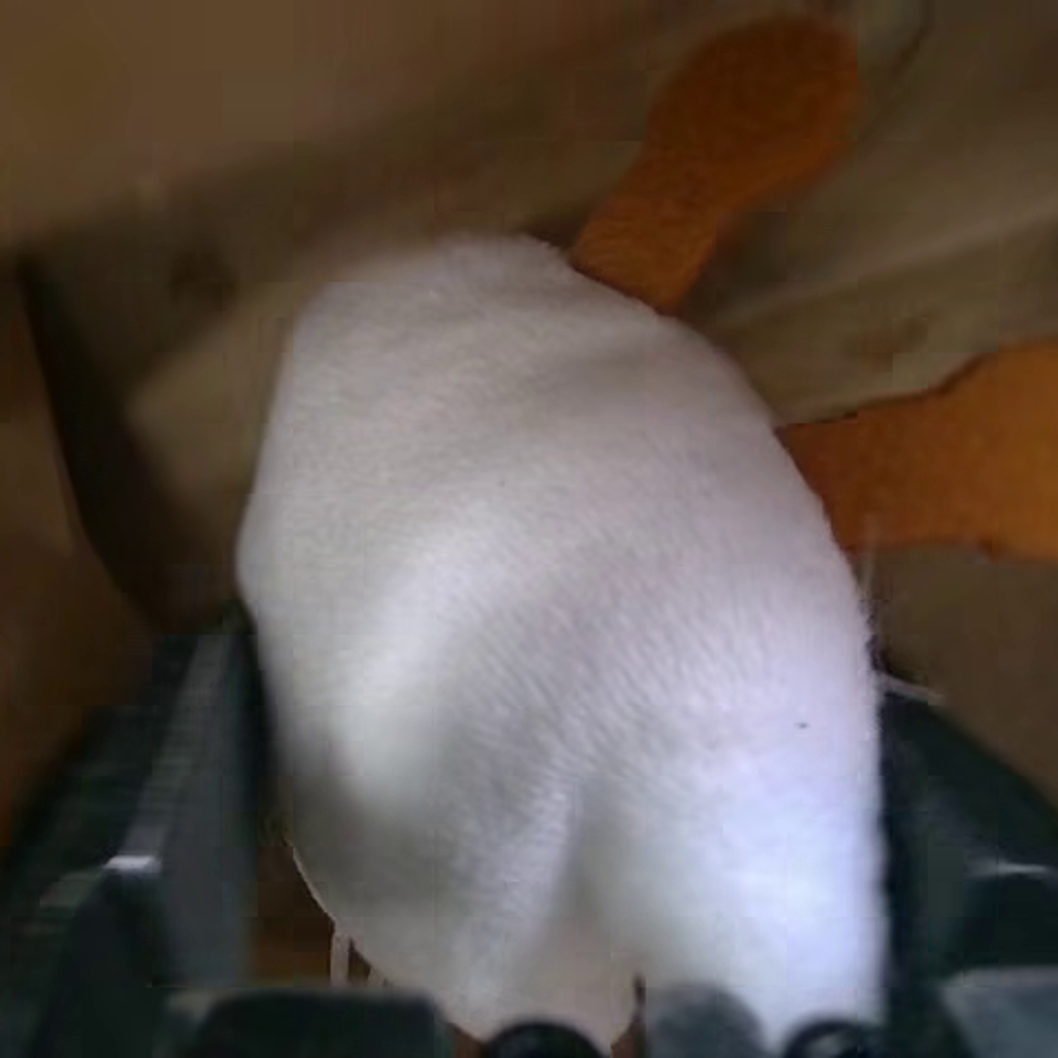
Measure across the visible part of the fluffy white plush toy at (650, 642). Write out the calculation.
Real size ≈ 5.5 cm
Edges: (264, 656), (869, 635)
Size in pixels = √((869 - 264)² + (656 - 635)²) = 605 px
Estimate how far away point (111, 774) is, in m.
0.069
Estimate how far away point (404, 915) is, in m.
0.078
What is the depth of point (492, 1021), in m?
0.074
